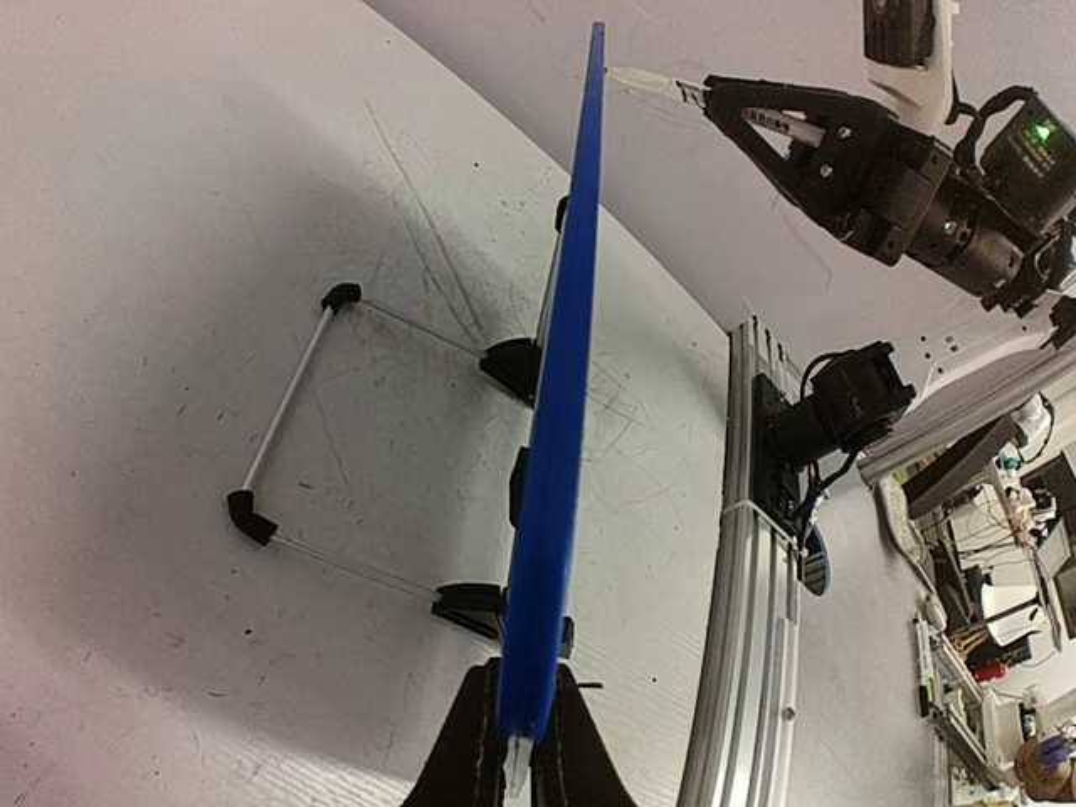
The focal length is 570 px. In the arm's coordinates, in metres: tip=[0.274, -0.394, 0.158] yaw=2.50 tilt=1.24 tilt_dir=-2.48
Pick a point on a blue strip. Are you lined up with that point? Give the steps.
Blue strip: at (543, 538)
Where the gripper would land, going straight down: (287, 725)
Error right in the picture ≈ -0.029 m (measured in the arm's xy plane; from this camera angle, the point appears right of the landing spot)
Error up in the picture ≈ 0.006 m
Picture right, in the arm's axes = (cos(yaw), sin(yaw)) = (cos(2.50), sin(2.50)) = (-0.801, 0.598)
Picture up, in the arm's axes = (-sin(yaw), cos(yaw)) = (-0.598, -0.801)
Move = error right × picture right + error up × picture up = -0.029 × (-0.801, 0.598) + 0.006 × (-0.598, -0.801) = (0.020, -0.022) m
New position = tip + move = (0.274, -0.394) + (0.020, -0.022) = (0.294, -0.416) m
Distance to move = √(0.020² + (-0.022)²) = 0.030 m
Lined up (within 0.02 m)? 0.030 ≥ 0.02, so no
